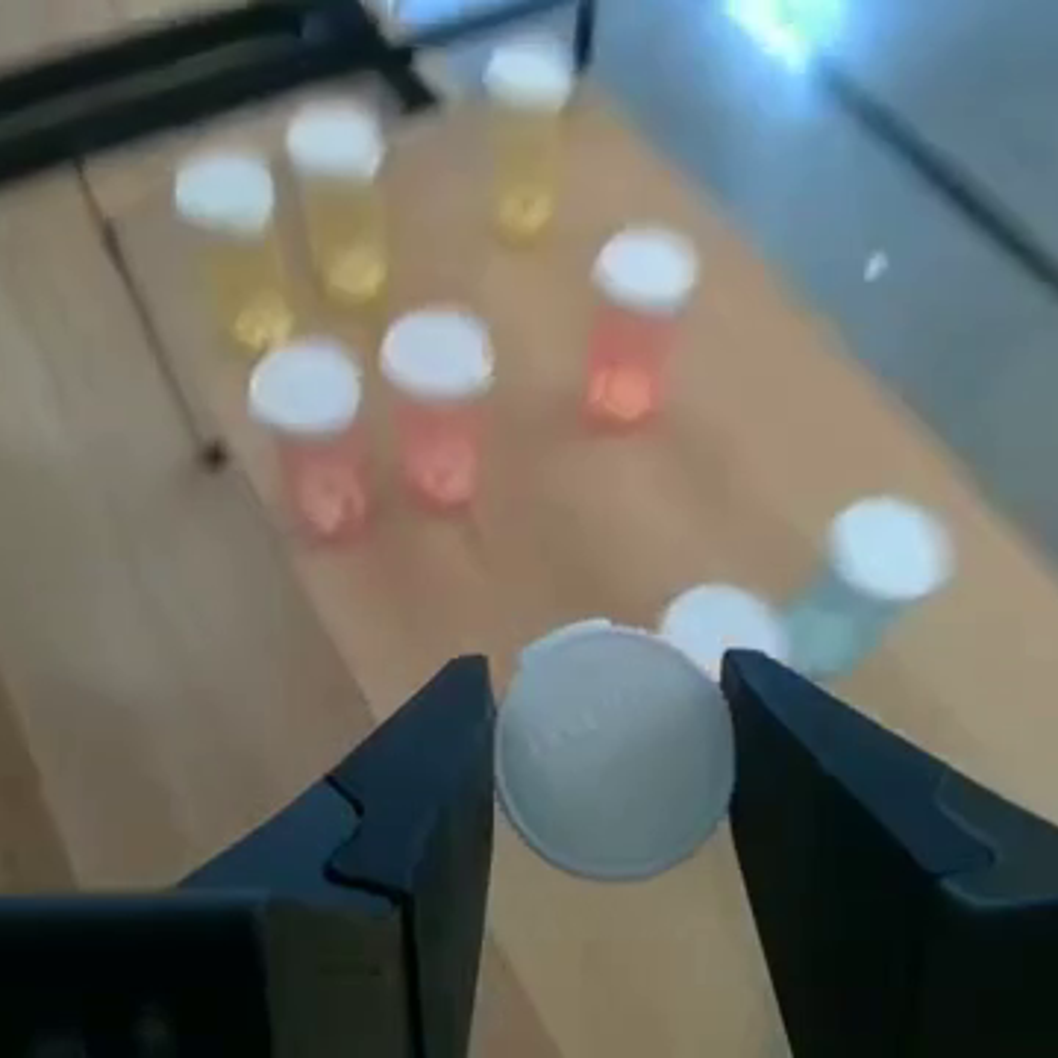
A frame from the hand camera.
Q: Edge to edge, how wide is the yellow bottle @ x=227, y=189, in cm? Tell me briefly.
A: Looks like 2.2 centimetres.
Q: How far into the scene is the pink bottle @ x=645, y=268, counting from the camera, in cm? Tell me briefly.
A: I'd say 25.6 centimetres.
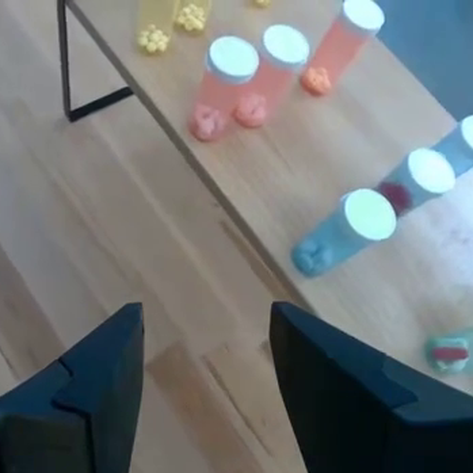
Q: Edge to edge, how wide is the pink medicine bottle @ x=232, y=56, in cm? Tell me briefly.
A: Looks like 2.3 centimetres.
Q: How far into the scene is the pink medicine bottle @ x=232, y=56, counting from the camera, in cm? Tell me briefly.
A: I'd say 22.3 centimetres.
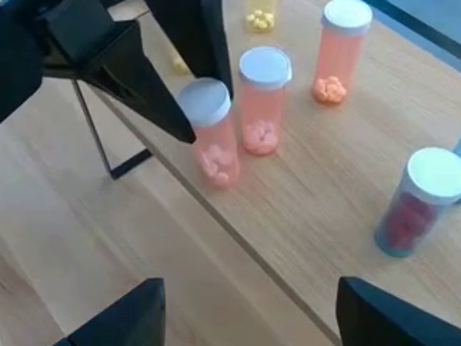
Q: How far into the scene is the pink medicine bottle @ x=264, y=60, counting from the camera, in cm? Tell me briefly.
A: I'd say 23.8 centimetres.
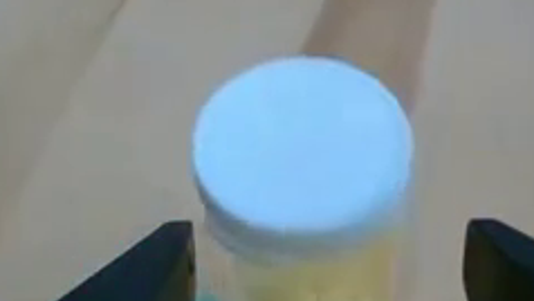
Q: How far into the scene is the white cap, counting from the camera, in cm? Tell me briefly.
A: I'd say 8.9 centimetres.
